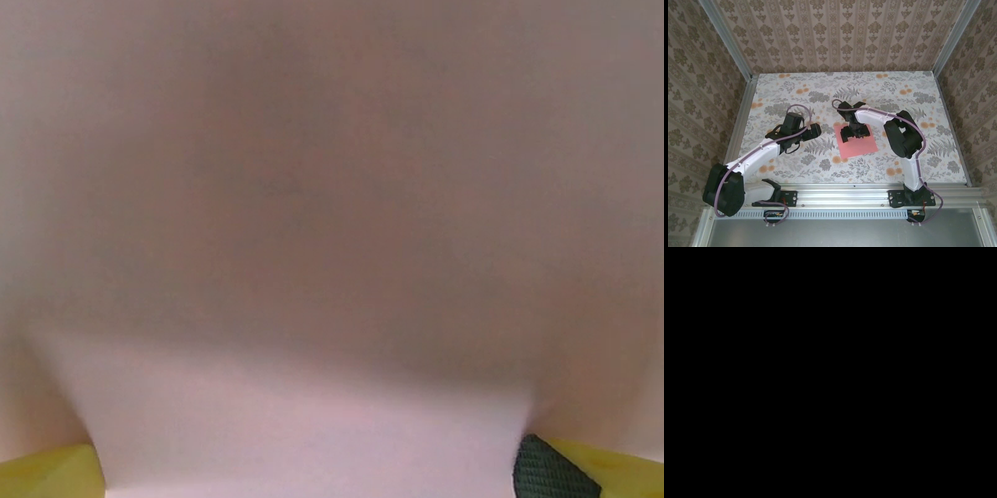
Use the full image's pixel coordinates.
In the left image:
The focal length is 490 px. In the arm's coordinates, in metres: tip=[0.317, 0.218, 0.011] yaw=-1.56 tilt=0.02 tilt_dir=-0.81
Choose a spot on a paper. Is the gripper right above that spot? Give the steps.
Paper: at (303, 167)
Going straight down, the gripper lands at: (312, 461)
Gap right in the picture ≈ -0.001 m
Gap up in the picture ≈ 0.057 m
Picture right, in the arm's axes = (cos(yaw), sin(yaw)) = (cos(-1.56), sin(-1.56)) = (0.011, -1.000)
Picture up, in the arm's axes = (-sin(yaw), cos(yaw)) = (1.000, 0.011)
Move = gap right × picture right + gap up × picture up = -0.001 × (0.011, -1.000) + 0.057 × (1.000, 0.011) = (0.057, 0.002) m
Goal = tip + move = (0.317, 0.218) + (0.057, 0.002) = (0.374, 0.220) m
Distance to move = √(0.057² + 0.002²) = 0.057 m
Lined up (within 0.02 m)? 0.057 ≥ 0.02, so no
